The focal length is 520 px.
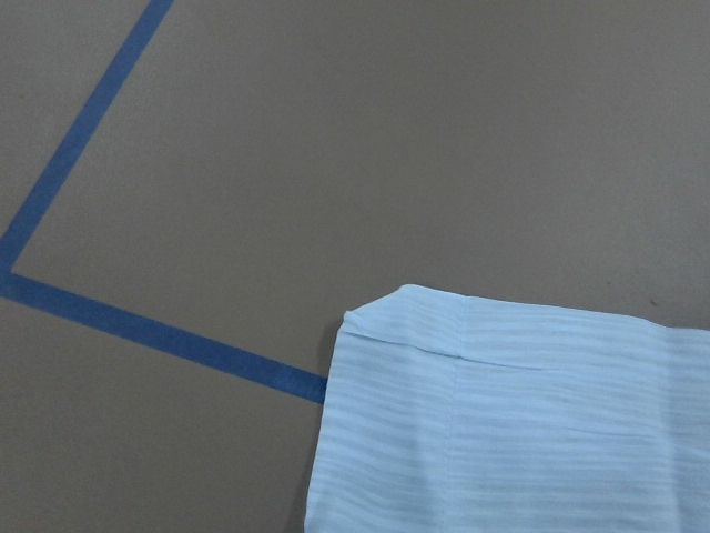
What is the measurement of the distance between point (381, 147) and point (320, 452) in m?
0.136

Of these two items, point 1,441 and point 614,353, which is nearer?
point 1,441

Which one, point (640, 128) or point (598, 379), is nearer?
point (598, 379)

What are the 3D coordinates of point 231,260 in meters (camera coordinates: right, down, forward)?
(-0.051, -0.004, 0.210)

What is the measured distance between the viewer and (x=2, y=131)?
22.0 centimetres

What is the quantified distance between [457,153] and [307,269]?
3.59 inches

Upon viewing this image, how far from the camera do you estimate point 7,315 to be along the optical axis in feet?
0.633

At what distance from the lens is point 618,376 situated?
0.206 meters

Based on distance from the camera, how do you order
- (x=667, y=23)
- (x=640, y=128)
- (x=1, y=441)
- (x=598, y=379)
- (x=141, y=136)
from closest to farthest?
(x=1, y=441), (x=598, y=379), (x=141, y=136), (x=640, y=128), (x=667, y=23)

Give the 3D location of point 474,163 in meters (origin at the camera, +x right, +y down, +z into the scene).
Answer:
(0.055, -0.049, 0.241)

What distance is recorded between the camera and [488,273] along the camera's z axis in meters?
0.220

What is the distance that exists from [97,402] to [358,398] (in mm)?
94

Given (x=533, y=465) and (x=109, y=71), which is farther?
(x=109, y=71)

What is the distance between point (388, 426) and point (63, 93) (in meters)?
0.202

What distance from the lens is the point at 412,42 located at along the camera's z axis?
0.867 ft

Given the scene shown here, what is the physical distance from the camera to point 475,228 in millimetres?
228

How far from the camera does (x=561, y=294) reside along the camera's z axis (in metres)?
0.220

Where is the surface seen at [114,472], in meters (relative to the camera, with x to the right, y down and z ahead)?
(-0.083, 0.070, 0.177)

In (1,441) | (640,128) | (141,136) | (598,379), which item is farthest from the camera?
(640,128)

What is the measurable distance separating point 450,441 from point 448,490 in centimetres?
1.7

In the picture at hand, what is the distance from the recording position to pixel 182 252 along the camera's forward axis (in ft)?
0.686

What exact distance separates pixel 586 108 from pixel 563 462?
0.172m

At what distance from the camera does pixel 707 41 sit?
0.947ft
